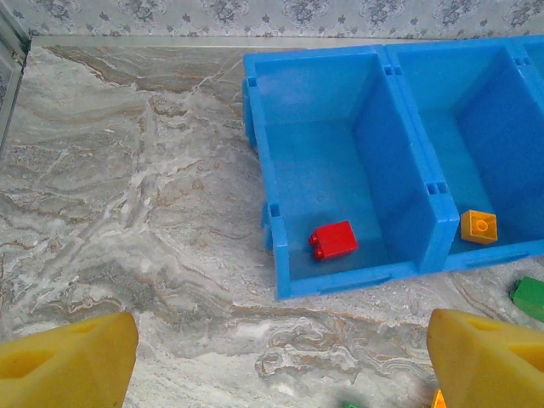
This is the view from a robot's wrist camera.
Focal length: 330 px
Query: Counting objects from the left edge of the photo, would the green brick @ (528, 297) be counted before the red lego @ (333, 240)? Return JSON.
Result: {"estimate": "no"}
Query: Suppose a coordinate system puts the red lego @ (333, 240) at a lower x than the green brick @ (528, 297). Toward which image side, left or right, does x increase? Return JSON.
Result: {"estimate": "right"}
